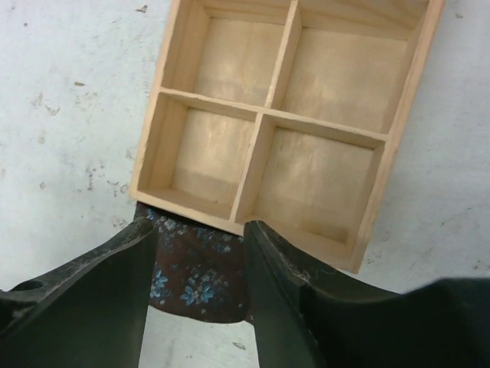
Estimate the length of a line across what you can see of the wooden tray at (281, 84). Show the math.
True size ≈ 16.1 cm
Opposite edges: (159, 61), (401, 137)
Size in the image = √((401 - 159)² + (137 - 61)²) = 254 px
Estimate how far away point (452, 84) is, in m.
0.215
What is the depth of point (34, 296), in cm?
6.1
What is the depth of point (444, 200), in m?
0.218
